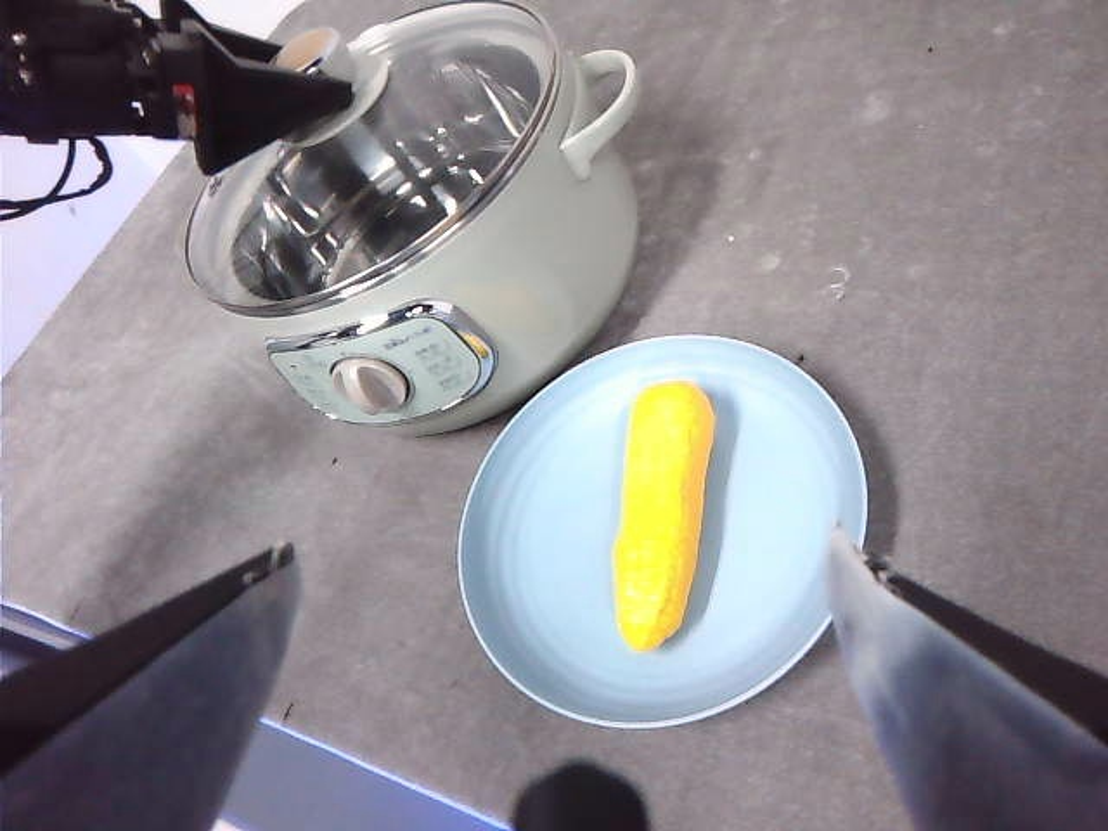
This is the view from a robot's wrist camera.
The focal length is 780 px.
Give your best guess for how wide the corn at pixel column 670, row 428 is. 35 millimetres
